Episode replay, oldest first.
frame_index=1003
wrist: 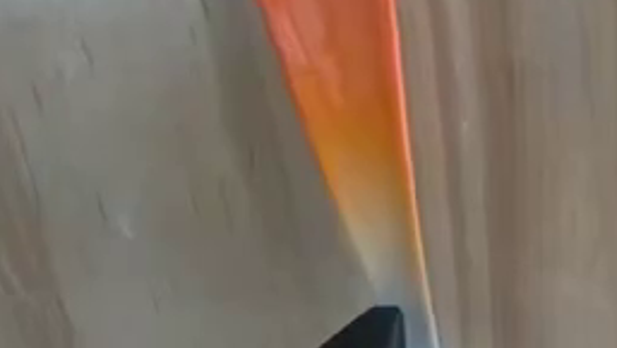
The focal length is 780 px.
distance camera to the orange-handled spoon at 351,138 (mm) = 107
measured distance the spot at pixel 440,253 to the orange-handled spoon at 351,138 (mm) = 22
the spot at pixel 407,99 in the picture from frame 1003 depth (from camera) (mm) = 106
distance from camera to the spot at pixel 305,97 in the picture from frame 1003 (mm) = 106
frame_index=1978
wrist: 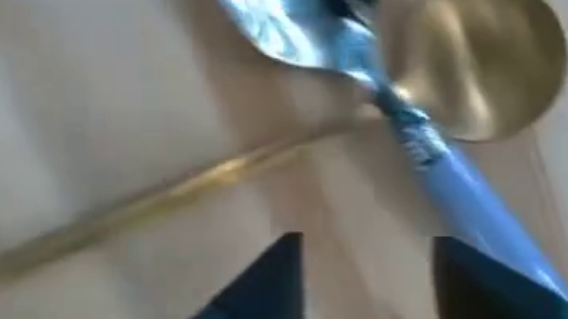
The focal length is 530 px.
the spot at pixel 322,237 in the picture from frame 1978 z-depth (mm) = 143
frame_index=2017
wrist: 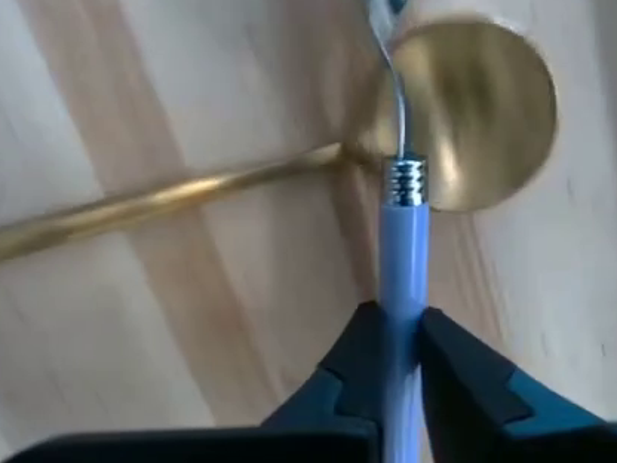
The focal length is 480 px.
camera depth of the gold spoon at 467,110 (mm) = 98
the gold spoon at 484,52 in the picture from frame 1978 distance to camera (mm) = 131
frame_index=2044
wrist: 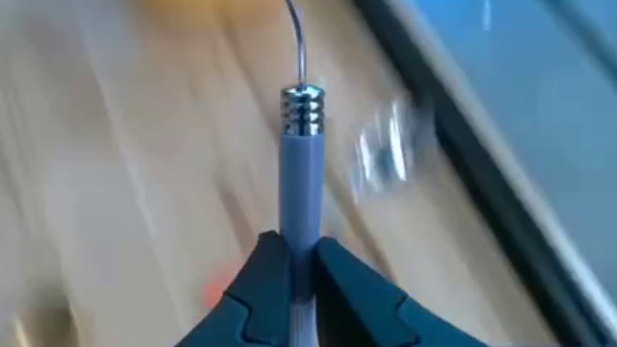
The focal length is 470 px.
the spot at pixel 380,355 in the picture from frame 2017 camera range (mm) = 77
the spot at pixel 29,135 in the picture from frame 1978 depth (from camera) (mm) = 132
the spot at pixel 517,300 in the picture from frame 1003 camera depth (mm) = 114
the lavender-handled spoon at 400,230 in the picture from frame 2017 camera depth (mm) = 95
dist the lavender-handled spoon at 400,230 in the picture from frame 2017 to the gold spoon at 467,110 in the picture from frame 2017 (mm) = 29
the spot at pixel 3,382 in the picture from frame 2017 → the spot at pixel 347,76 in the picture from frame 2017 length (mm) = 102
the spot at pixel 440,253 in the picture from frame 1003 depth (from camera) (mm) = 113
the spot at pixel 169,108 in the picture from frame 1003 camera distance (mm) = 109
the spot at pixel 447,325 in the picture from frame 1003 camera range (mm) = 116
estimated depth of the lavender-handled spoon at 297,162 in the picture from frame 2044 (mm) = 96
